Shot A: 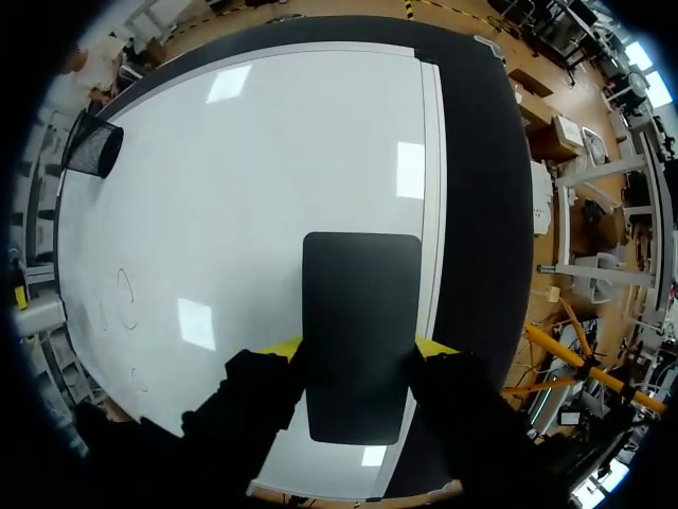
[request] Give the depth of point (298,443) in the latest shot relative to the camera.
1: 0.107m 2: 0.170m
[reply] 2
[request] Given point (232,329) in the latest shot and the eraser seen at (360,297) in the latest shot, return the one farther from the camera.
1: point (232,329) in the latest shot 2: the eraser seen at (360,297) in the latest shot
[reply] 1
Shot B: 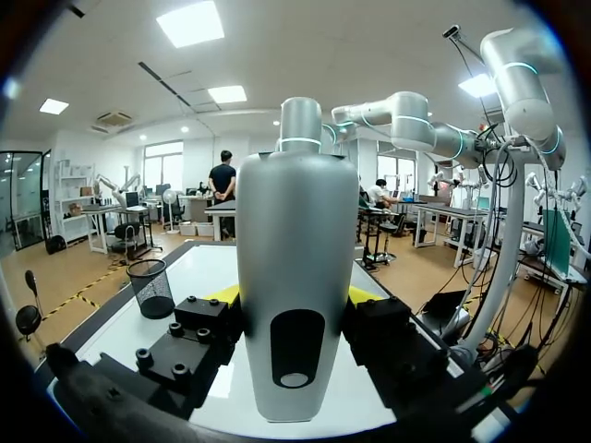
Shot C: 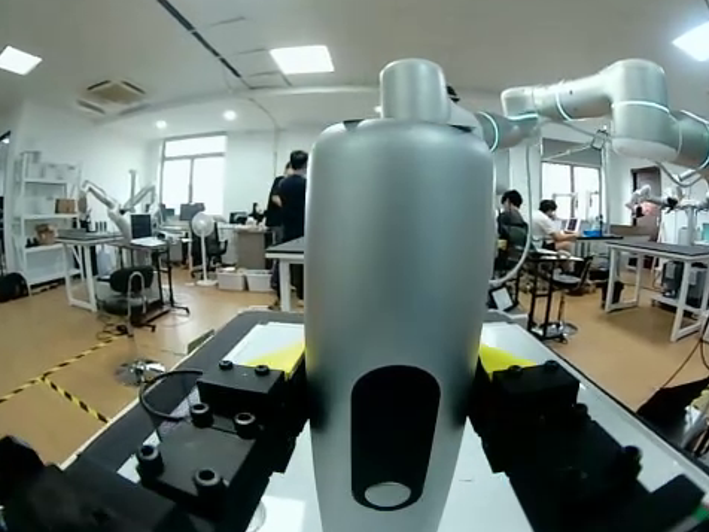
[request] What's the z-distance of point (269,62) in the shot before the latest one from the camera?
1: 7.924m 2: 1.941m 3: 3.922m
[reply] 2
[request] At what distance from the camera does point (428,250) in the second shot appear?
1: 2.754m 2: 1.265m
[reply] 1
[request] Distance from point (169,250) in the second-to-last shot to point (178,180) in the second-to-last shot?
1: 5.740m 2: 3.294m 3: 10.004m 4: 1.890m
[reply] 2
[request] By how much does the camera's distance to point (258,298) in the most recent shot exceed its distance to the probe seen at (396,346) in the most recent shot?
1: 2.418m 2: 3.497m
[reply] 2
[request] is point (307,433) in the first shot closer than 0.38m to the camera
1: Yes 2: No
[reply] 1
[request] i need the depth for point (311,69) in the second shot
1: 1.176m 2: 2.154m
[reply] 2
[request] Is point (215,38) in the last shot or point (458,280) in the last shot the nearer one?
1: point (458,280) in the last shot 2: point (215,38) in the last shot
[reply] 1
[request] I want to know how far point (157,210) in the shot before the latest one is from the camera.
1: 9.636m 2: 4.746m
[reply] 2
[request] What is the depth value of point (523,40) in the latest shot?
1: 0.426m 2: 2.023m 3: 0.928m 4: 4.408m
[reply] 2
